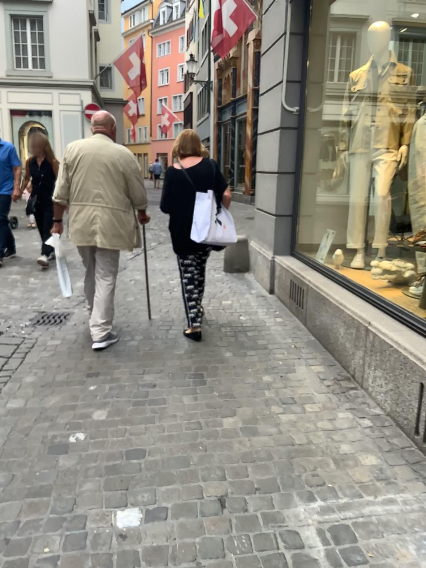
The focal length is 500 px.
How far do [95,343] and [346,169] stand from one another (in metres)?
2.88

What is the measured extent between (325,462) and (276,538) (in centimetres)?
53

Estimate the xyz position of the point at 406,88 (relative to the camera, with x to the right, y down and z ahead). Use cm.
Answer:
(145, -146, 370)

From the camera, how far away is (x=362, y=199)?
13.6 feet

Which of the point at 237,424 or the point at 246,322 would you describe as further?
the point at 246,322

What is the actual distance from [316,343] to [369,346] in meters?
0.78

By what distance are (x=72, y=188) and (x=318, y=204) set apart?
238cm

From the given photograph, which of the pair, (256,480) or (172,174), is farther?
(172,174)

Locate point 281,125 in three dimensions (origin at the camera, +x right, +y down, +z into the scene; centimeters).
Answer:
(65, -152, 474)

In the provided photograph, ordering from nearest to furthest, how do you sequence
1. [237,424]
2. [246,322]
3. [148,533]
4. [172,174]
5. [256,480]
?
1. [148,533]
2. [256,480]
3. [237,424]
4. [172,174]
5. [246,322]

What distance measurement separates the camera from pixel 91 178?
346 cm

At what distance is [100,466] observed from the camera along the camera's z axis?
2.21m

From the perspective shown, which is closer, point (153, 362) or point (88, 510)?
point (88, 510)

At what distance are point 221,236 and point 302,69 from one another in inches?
77.5

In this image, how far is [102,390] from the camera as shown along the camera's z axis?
294 cm

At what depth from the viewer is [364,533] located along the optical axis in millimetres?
1790

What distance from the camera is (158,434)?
2454 millimetres

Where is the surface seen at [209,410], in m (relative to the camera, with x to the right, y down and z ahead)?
(-0.02, 0.68, 2.67)

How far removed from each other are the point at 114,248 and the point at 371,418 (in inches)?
81.9

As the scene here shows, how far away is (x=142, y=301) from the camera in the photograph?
4.67m

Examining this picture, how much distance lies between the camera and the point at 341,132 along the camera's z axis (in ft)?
15.5

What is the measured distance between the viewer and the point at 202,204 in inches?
142

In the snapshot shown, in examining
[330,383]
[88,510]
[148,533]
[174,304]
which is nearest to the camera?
[148,533]
